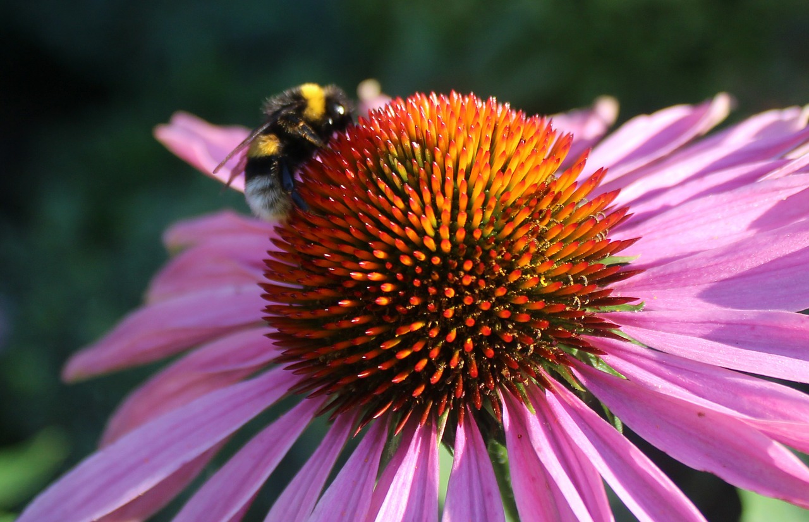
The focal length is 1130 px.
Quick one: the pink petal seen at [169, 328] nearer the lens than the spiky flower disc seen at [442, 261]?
No
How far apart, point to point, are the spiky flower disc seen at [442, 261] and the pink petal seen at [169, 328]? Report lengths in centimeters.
3.7cm
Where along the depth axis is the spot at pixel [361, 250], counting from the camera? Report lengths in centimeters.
10.4cm
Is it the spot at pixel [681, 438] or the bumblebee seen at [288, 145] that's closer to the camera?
The spot at pixel [681, 438]
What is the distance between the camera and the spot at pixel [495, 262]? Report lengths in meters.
0.101m
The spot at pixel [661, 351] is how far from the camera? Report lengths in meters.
0.101m
